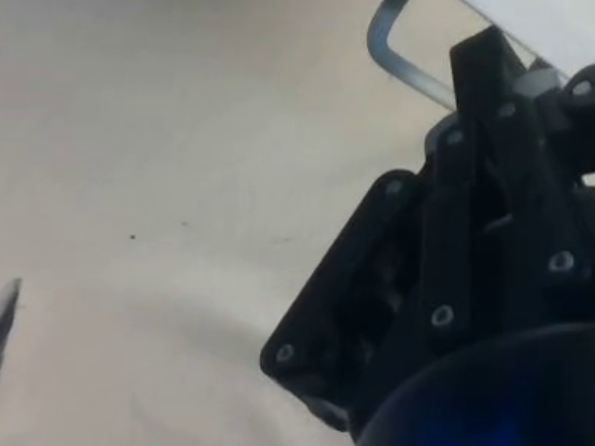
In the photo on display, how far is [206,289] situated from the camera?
651 mm

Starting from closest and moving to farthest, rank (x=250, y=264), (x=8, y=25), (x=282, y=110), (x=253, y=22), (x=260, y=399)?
(x=8, y=25) → (x=253, y=22) → (x=282, y=110) → (x=250, y=264) → (x=260, y=399)

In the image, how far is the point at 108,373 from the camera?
649 mm

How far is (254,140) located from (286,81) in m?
0.04

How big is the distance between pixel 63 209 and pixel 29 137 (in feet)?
0.17

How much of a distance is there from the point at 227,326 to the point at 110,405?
9.6cm

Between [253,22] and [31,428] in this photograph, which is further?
[31,428]

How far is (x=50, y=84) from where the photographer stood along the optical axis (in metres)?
0.54

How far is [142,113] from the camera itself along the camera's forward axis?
0.57m

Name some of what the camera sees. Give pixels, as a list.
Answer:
- handle (387, 55)

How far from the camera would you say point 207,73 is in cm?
57.3

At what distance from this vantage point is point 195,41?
55.9 centimetres

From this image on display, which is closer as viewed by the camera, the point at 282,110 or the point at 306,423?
the point at 282,110

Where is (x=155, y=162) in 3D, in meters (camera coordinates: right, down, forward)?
(-0.088, -0.038, 0.587)

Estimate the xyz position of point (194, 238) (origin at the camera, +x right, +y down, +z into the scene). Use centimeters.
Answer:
(-6.9, 1.0, 62.6)

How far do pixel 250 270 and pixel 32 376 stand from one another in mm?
157

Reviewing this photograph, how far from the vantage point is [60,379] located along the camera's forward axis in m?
0.63

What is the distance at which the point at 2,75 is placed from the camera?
0.52 meters
